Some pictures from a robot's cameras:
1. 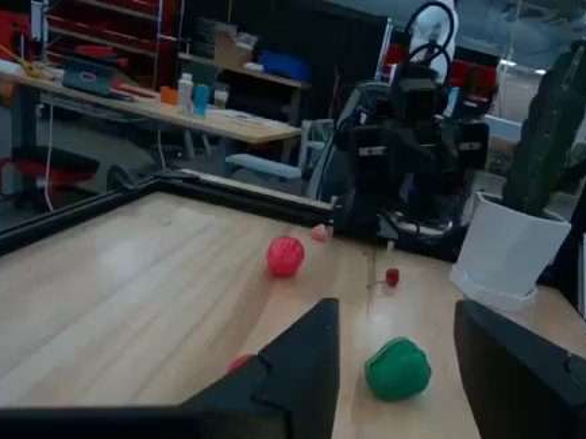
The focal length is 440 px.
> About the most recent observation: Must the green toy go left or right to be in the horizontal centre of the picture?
Left
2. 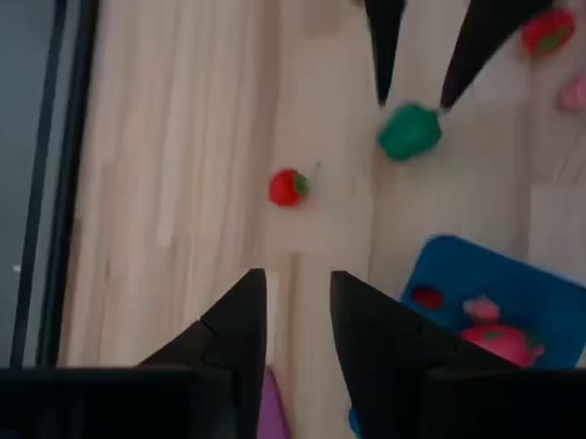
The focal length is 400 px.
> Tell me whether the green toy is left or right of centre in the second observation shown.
Right
